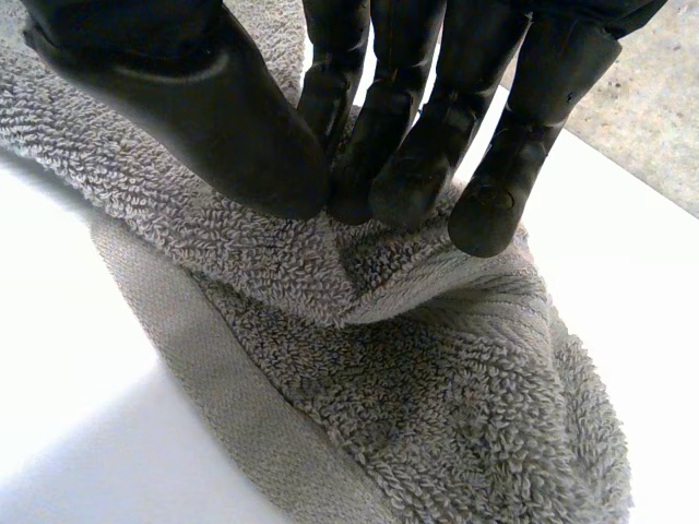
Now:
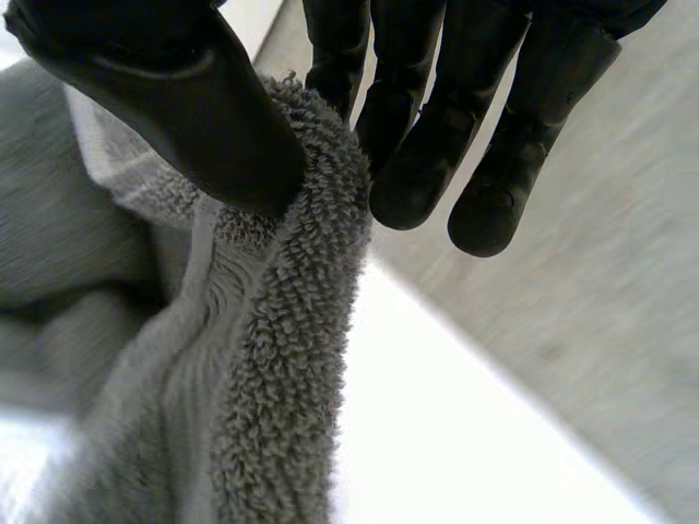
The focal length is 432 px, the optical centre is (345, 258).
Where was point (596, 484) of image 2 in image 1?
[658, 206]
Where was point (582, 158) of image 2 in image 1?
out of view
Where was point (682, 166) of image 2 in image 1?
out of view
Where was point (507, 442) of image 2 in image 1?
[567, 167]
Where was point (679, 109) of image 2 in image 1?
out of view
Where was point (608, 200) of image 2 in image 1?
out of view
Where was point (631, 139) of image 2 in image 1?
out of view
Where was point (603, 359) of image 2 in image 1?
[677, 80]
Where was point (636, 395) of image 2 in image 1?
out of view
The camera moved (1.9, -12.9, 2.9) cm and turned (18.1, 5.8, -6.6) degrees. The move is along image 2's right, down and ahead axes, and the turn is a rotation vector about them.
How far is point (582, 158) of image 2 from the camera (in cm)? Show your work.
In image 1: out of view, so can't triangulate
Depth ≈ 57.9 cm
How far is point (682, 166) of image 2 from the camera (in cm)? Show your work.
In image 1: out of view, so can't triangulate
Depth ≈ 52.0 cm
